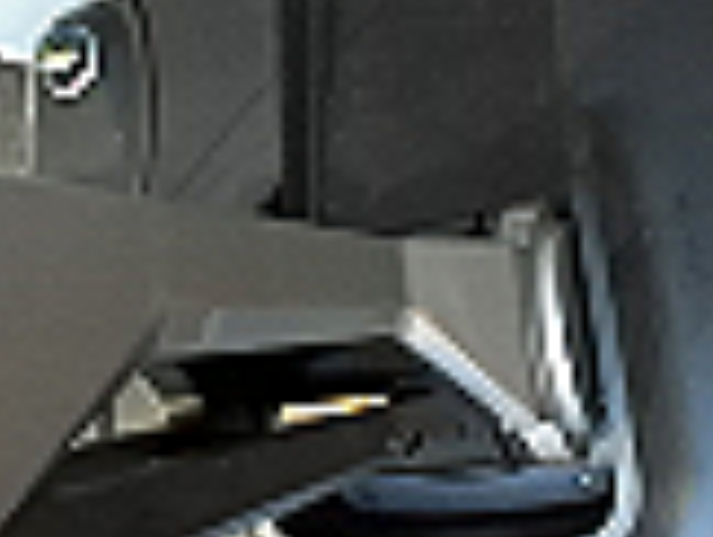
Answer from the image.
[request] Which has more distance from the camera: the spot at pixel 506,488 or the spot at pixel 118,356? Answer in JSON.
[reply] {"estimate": "spot at pixel 506,488"}
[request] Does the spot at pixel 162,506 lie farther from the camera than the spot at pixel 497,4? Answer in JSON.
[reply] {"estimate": false}
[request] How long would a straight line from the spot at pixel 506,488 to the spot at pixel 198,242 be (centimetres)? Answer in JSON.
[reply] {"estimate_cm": 31.9}
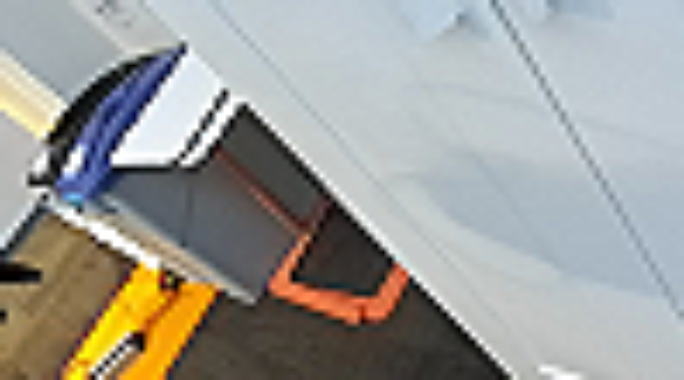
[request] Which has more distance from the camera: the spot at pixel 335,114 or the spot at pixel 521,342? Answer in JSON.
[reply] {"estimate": "spot at pixel 521,342"}
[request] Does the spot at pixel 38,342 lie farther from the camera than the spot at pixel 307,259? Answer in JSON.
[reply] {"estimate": true}
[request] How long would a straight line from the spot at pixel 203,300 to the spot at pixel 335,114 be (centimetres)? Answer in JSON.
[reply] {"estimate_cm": 150.6}
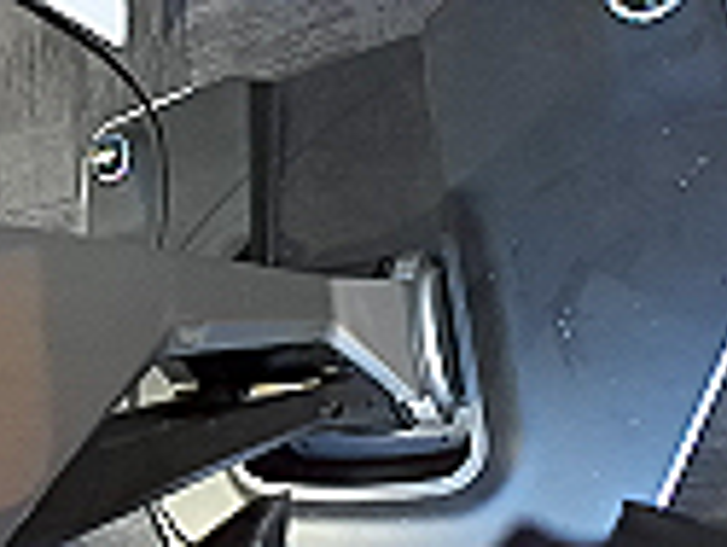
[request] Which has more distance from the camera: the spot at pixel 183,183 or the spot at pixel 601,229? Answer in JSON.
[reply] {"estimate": "spot at pixel 183,183"}
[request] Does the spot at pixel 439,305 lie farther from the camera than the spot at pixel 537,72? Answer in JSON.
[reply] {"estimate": false}
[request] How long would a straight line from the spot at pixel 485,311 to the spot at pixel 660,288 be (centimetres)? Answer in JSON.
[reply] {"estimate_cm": 12.2}
